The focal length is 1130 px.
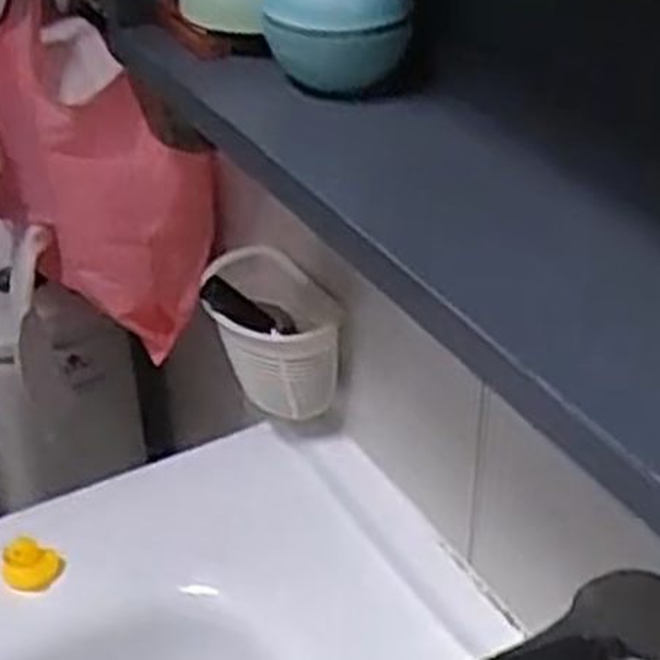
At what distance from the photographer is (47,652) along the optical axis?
2.599 ft

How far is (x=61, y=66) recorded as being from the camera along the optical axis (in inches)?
37.72

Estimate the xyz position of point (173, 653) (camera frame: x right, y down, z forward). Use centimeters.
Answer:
(-10.5, 21.7, 75.5)

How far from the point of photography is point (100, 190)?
2.828ft

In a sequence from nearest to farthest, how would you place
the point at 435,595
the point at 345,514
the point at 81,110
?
1. the point at 435,595
2. the point at 345,514
3. the point at 81,110

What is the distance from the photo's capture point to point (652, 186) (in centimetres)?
44.7

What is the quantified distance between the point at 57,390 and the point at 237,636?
45.5 cm

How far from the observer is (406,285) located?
0.407 metres

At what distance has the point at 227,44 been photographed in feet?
1.874

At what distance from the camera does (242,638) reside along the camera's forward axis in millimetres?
732

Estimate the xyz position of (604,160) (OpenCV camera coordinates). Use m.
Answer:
(0.114, -0.070, 0.470)

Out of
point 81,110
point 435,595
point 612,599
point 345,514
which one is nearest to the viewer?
point 612,599

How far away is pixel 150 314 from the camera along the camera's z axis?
0.903 metres

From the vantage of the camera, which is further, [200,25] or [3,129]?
[3,129]

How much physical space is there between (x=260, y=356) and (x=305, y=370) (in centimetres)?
3.2

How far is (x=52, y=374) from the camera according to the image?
1.108 metres

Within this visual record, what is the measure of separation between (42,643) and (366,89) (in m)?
0.476

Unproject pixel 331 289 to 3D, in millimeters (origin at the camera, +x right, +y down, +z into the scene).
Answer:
(1, -27, 767)

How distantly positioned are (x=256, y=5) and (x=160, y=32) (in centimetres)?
7.4

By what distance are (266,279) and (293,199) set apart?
1.112 feet

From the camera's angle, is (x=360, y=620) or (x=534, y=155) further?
(x=360, y=620)

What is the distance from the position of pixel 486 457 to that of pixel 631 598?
211 mm

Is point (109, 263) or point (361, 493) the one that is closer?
point (361, 493)
